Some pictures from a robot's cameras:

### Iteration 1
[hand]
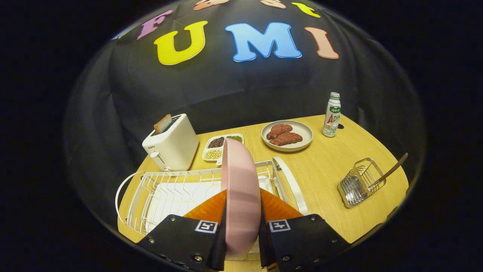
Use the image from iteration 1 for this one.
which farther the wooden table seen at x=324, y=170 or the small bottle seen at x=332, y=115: the small bottle
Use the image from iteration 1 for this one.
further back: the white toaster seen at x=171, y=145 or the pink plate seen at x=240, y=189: the white toaster

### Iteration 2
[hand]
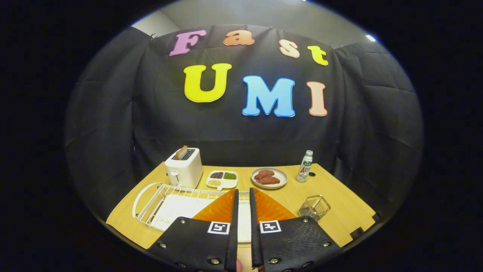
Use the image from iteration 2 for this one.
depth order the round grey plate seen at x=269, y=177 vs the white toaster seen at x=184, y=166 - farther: the round grey plate
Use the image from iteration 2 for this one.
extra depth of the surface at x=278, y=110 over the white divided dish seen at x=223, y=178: 17.1 centimetres
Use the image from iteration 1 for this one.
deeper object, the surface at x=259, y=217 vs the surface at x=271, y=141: the surface at x=271, y=141
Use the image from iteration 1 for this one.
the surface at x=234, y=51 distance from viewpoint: 45.6 centimetres
